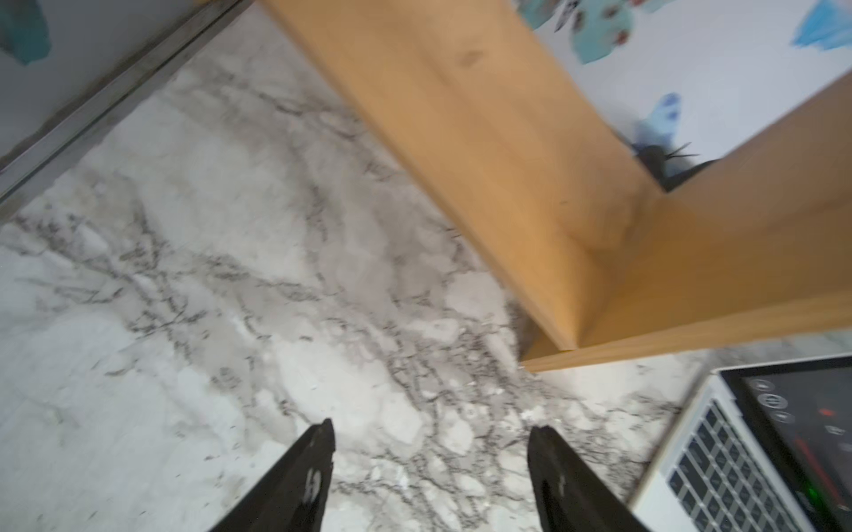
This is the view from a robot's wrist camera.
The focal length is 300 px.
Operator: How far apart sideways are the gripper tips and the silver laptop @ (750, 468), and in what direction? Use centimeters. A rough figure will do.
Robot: right by 32 centimeters
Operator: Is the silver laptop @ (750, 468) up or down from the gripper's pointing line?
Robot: down
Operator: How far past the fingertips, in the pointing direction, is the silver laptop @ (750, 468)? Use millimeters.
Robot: around 120 millimeters
